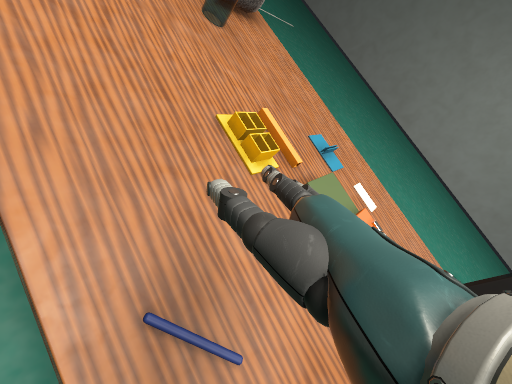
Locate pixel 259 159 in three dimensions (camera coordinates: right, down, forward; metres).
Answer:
(0.008, -0.072, 0.548)

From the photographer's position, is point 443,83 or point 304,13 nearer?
point 443,83

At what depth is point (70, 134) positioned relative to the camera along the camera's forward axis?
34.1cm

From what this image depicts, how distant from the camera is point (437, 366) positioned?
0.05 m

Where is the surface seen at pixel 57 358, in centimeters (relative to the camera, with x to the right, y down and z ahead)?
(-18.3, 15.4, 22.9)

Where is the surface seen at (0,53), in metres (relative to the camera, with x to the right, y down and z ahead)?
(-0.349, -0.189, 0.339)

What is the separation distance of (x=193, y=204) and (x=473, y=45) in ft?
24.57

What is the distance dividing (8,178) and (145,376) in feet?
0.86

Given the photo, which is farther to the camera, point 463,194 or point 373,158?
point 463,194

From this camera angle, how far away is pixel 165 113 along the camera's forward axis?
47.0 cm

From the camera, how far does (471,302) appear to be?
63 millimetres

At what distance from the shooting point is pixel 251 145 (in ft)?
1.73

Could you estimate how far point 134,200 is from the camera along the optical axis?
349mm

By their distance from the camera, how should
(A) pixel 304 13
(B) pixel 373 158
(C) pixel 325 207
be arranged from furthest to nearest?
(A) pixel 304 13
(B) pixel 373 158
(C) pixel 325 207

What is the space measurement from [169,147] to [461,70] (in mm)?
7375

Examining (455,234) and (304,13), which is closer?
(455,234)

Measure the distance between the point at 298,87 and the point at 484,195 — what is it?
6.97 m

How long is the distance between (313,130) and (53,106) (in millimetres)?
704

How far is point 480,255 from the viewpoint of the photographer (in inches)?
182.32

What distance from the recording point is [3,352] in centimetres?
71.3

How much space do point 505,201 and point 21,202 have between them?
7.81 meters

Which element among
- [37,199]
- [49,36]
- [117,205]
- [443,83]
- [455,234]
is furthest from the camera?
[443,83]

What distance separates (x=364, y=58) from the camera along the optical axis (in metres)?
6.63
